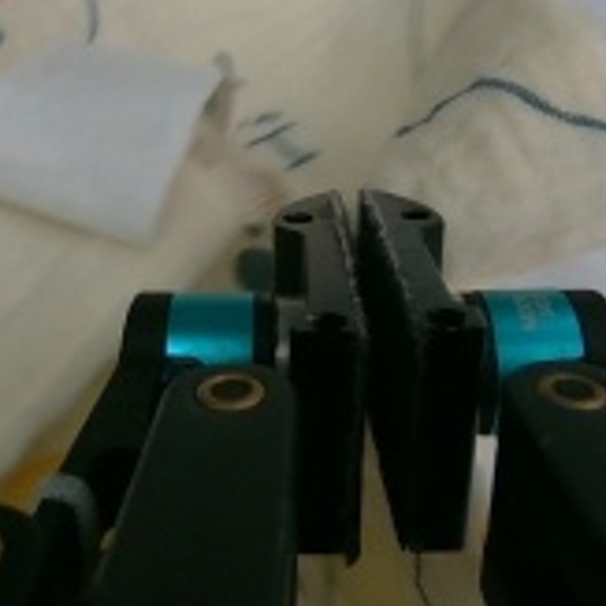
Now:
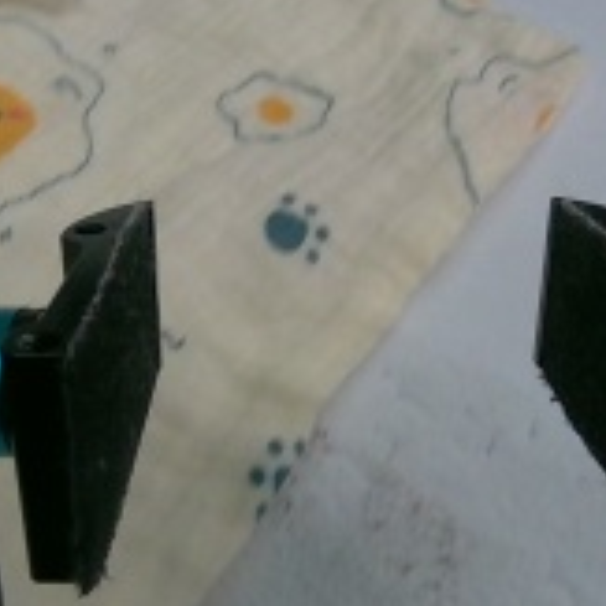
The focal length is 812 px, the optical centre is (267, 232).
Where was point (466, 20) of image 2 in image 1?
out of view
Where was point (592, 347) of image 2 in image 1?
on the gripper
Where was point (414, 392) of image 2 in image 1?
out of view
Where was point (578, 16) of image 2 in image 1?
out of view
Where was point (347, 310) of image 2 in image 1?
out of view
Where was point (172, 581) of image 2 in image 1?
out of view
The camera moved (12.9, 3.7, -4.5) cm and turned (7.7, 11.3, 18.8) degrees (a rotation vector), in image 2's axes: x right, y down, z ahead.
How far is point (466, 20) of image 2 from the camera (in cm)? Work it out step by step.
Match in image 1: out of view, so can't triangulate
Estimated depth ≈ 25.1 cm
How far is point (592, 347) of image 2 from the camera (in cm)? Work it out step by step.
Match in image 1: it moves with the camera, so can't triangulate
Estimated depth ≈ 9.1 cm
